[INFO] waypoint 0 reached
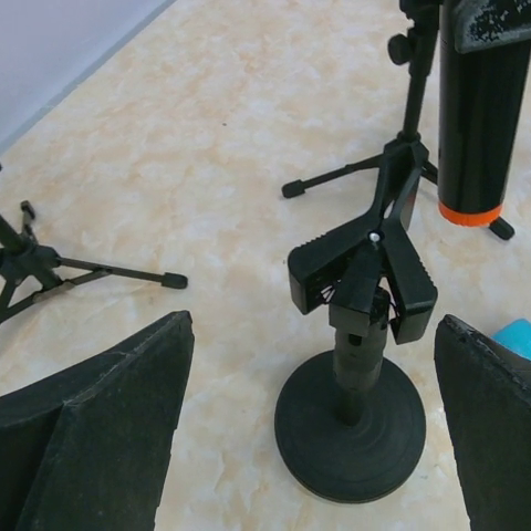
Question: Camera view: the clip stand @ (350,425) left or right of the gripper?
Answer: right

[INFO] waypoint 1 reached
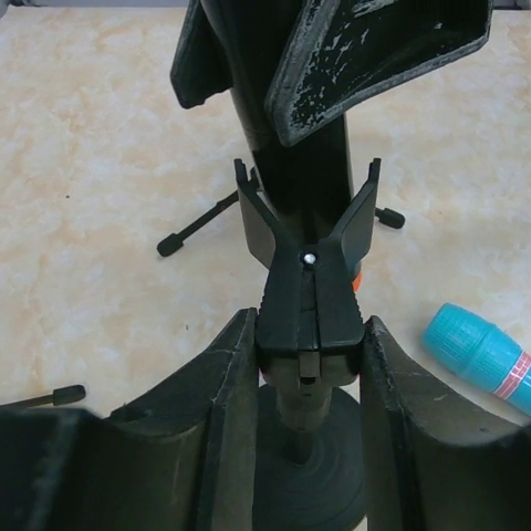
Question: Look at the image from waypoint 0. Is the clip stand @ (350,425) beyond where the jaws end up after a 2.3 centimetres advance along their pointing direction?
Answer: Yes

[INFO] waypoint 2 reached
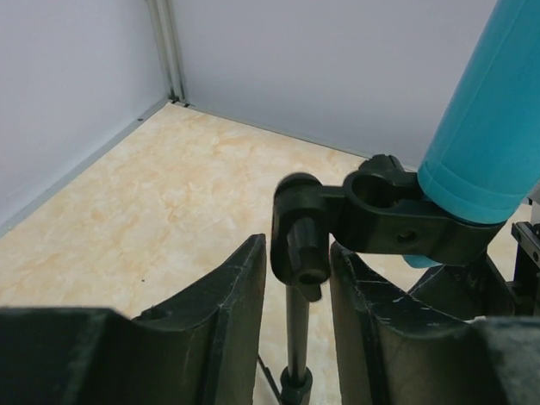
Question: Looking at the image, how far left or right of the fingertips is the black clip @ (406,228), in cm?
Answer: right 3.3

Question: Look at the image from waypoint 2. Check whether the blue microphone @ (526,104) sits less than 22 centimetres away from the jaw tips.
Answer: Yes

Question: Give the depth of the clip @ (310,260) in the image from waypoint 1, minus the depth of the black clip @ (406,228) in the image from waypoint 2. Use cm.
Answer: 3.8

